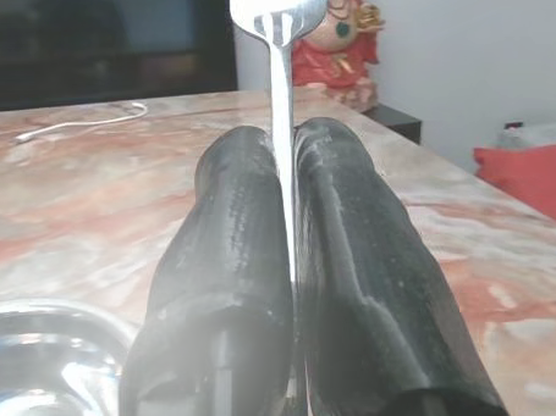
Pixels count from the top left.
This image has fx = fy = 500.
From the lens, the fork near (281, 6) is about 112 mm away.
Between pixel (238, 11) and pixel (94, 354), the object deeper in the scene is pixel (94, 354).
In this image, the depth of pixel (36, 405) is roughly 226 mm.
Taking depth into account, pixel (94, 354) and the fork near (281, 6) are 188 mm apart.
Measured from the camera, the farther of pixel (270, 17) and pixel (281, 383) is pixel (270, 17).
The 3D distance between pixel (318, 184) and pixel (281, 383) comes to 31 mm.
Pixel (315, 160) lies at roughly 84 mm from the camera.
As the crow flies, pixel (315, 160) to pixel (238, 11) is 50 mm.
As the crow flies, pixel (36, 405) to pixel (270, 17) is 209 mm.
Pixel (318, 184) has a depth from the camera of 77 mm.
